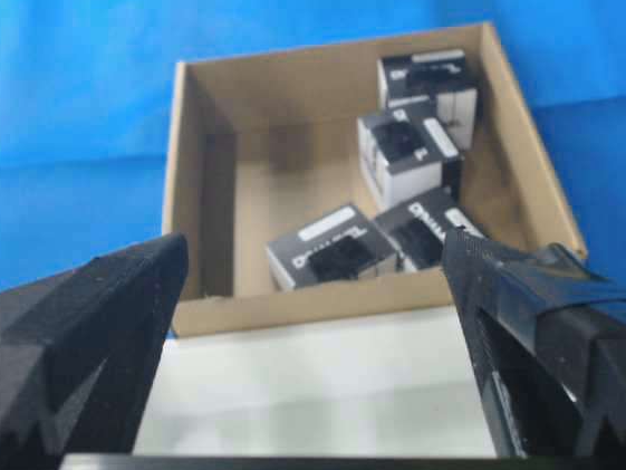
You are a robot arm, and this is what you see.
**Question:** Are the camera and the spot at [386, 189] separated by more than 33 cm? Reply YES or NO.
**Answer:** YES

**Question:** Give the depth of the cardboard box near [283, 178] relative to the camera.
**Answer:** 51.5 cm

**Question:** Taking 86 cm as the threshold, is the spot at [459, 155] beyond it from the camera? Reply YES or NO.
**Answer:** NO

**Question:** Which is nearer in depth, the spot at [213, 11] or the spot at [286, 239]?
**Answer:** The spot at [286, 239]

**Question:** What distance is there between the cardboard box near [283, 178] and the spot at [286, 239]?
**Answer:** 11.3 cm

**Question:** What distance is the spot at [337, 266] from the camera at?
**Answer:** 39.5 cm

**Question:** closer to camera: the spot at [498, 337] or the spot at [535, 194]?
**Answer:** The spot at [498, 337]

